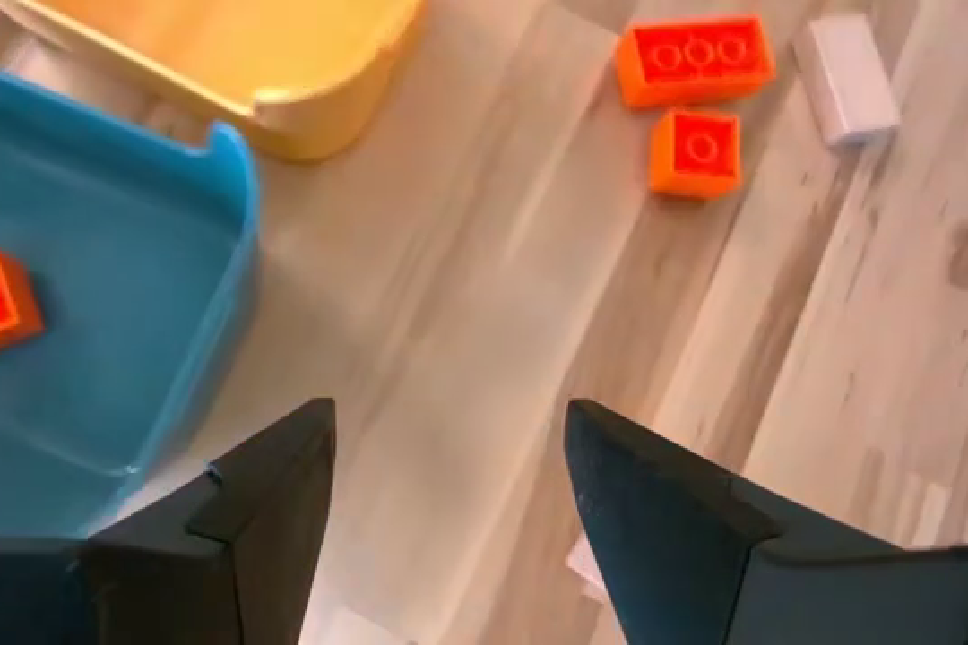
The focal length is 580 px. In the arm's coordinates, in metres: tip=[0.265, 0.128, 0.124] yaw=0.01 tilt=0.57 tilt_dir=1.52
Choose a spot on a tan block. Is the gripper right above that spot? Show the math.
Tan block: pixel (836, 47)
Where the gripper would land: (419, 443)
Error right in the picture ≈ 0.205 m
Error up in the picture ≈ 0.190 m
Picture right, in the arm's axes = (cos(yaw), sin(yaw)) = (cos(0.01), sin(0.01)) = (1.000, 0.010)
Picture up, in the arm's axes = (-sin(yaw), cos(yaw)) = (-0.010, 1.000)
Move = error right × picture right + error up × picture up = 0.205 × (1.000, 0.010) + 0.190 × (-0.010, 1.000) = (0.203, 0.192) m
New position = tip + move = (0.265, 0.128) + (0.203, 0.192) = (0.468, 0.320) m
Distance to move = √(0.203² + 0.192²) = 0.279 m
Lined up (within 0.02 m)? 0.279 ≥ 0.02, so no
